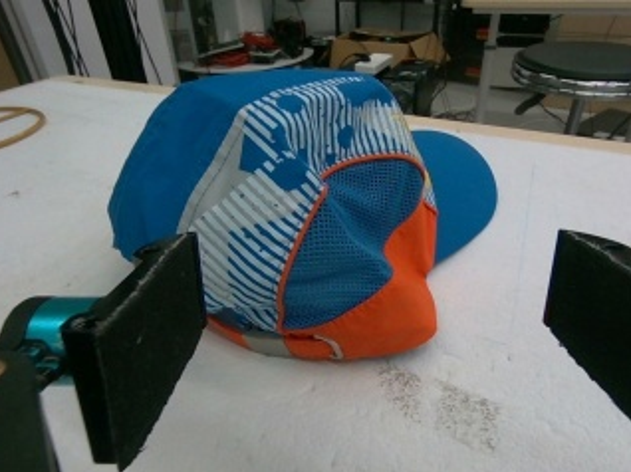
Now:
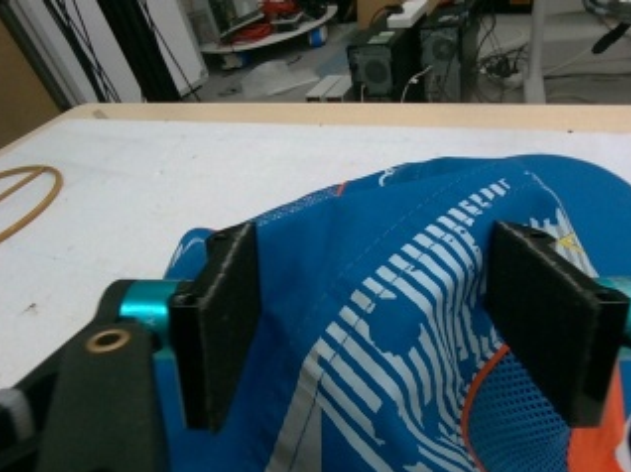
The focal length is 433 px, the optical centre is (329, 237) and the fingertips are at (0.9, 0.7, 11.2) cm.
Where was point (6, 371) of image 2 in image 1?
out of view
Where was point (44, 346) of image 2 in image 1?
[26, 215]
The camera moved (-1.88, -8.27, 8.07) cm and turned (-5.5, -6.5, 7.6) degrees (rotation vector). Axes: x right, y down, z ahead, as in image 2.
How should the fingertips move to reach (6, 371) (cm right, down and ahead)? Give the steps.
Match in image 1: out of view, so can't triangulate
Estimated depth ~ 23.9 cm
Right of the camera ~ -18.0 cm
Down from the camera ~ 7.5 cm
From the fingertips = (right, down, depth) - fingertips = (-18.0, 7.5, 23.9) - (0.9, 0.7, 11.2) = (-18.9, 6.8, 12.7) cm
Between the fingers? no
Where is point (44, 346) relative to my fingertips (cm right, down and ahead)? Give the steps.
Match in image 1: (26, 215)
Lens distortion: small
With the camera's turn undone = (26, 215) rotated by (5.5, 6.5, -7.6) degrees = (90, 211)
Disparity in y = 211 - 346 = -135 px
Pixels from centre = 211 - 237 = -26 px
Depth = (focal length * move down - pixels from centre * move ahead) / disparity = (433 * (-8.27) - (-26) * 8.07) / (-135) = (-3580.91 - (-209.82)) / (-135) = -3371.09 / (-135) = 25.0 cm
Right of the camera ~ -16.6 cm
Down from the camera ~ 6.4 cm
From the fingertips = (right, down, depth) - fingertips = (-16.6, 6.4, 25.0) - (0.9, 0.7, 11.2) = (-17.5, 5.7, 13.8) cm
Between the fingers? no
